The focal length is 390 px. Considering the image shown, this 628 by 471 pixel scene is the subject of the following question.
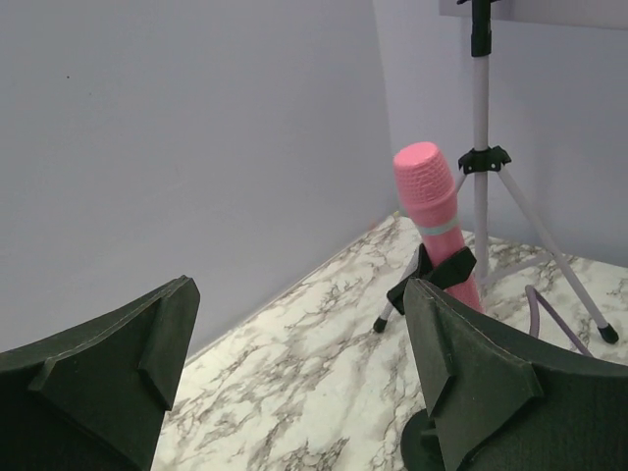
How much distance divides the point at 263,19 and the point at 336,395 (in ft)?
2.084

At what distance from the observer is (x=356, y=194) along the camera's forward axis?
93.5 cm

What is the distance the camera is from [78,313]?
0.573m

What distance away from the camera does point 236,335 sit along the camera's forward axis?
747 millimetres

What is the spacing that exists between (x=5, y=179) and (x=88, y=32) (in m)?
0.218

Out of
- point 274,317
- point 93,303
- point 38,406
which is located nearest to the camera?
point 38,406

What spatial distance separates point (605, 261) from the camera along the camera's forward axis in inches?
28.74

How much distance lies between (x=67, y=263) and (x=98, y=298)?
73 millimetres

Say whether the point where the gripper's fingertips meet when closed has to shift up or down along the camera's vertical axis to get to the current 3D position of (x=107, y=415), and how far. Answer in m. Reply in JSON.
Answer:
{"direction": "down", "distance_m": 0.021}

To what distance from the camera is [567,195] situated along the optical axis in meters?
0.729

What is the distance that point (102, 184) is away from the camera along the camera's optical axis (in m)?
0.554

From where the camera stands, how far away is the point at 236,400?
1.996 feet

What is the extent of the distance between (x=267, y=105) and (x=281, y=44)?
11.2 centimetres

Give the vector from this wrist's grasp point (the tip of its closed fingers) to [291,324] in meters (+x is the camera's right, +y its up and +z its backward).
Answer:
(-0.042, -0.142, -0.590)

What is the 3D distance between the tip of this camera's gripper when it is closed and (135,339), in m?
0.064

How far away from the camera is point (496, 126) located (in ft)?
2.502

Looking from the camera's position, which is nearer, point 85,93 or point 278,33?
point 85,93

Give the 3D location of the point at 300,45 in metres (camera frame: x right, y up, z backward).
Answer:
(-0.031, 0.369, -0.725)

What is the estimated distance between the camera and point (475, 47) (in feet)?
1.596

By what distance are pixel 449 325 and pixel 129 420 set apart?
8.7 cm

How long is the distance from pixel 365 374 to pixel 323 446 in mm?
130

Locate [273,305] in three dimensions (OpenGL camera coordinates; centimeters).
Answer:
(-9.2, -13.6, -80.4)

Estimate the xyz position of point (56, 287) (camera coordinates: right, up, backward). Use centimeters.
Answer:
(-37.3, -6.7, -54.4)

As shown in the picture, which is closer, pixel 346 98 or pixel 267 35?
pixel 267 35

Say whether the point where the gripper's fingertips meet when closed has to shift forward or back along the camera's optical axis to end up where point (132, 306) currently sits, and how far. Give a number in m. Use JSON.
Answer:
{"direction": "back", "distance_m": 0.039}

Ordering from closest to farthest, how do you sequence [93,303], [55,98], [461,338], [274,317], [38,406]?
[38,406] → [461,338] → [55,98] → [93,303] → [274,317]

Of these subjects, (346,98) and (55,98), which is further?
(346,98)
